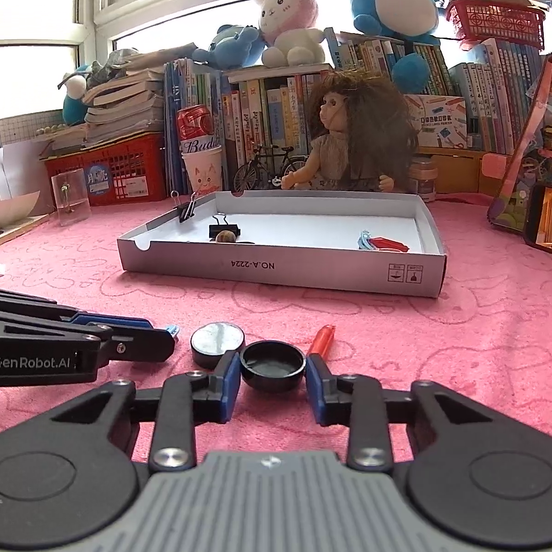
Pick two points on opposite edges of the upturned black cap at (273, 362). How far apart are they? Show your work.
Actual size ≈ 2.5 cm
Endpoints: (269, 392), (276, 341)
Size in pixels = √((276 - 269)² + (392 - 341)²) = 51 px
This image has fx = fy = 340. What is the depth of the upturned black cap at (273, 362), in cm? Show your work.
Distance from the camera = focal length · actual size / size in pixels = 340 · 2.5 / 51 = 16.7 cm
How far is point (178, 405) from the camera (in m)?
0.077
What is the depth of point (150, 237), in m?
0.369
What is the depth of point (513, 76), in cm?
44.9
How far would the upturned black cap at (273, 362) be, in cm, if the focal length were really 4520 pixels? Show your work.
Distance from the camera = focal length · actual size / size in pixels = 4520 · 2.5 / 51 = 221.6 cm
